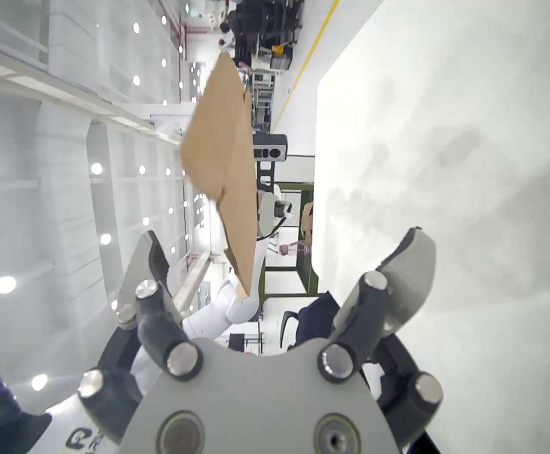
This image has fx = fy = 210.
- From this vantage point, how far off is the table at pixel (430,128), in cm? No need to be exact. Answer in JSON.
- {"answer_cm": 23}
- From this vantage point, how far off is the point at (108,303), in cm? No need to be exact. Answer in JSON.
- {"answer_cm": 443}
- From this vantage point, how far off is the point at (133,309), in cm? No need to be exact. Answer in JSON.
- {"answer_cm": 8}
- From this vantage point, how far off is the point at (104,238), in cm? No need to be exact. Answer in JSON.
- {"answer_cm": 448}
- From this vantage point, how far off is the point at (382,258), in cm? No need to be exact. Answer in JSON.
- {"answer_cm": 33}
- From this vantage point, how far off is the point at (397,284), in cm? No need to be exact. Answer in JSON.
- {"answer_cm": 7}
